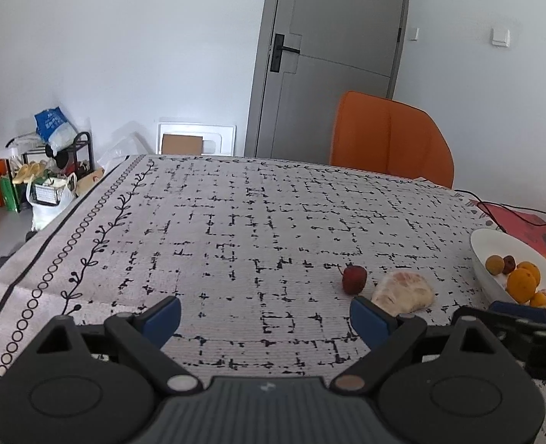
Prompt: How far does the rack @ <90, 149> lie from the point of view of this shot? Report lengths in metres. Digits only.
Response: 1.505

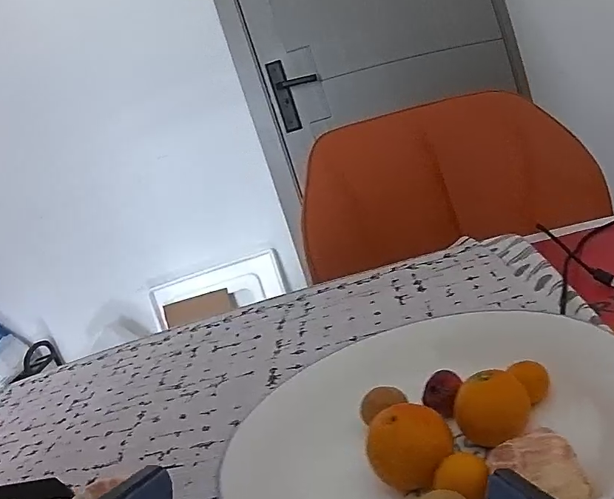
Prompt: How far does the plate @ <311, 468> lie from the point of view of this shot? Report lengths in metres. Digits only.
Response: 0.269

